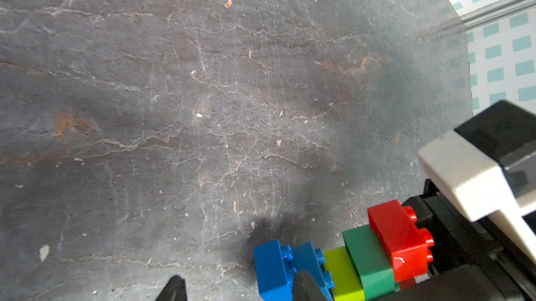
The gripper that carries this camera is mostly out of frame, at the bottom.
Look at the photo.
<question>What's the fingertip-to-target distance if the target is the green brick @ [369, 258], in inches?</question>
<answer>4.2 in.</answer>
